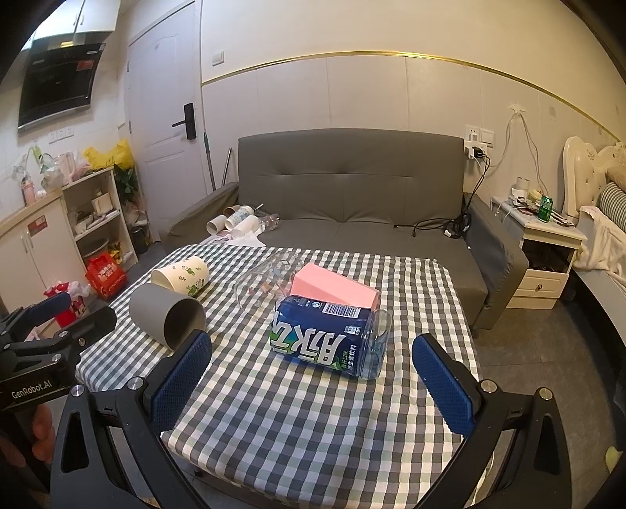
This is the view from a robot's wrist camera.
I'm curious how wide the blue plastic pack is. -> Probably around 59 mm.
Please identify which of the paper cup at (x=186, y=276) and the blue plastic pack is nearest the camera. -> The blue plastic pack.
The blue plastic pack: how long? -> Looks like 107 mm.
Range to the grey cylinder? -> The camera is 224 mm from the grey cylinder.
Using depth, how far is the pink box at (x=313, y=281) from the blue plastic pack at (x=337, y=336)? -> Just about 93 mm.
The pink box is how far from the camera? -> Roughly 281 mm.
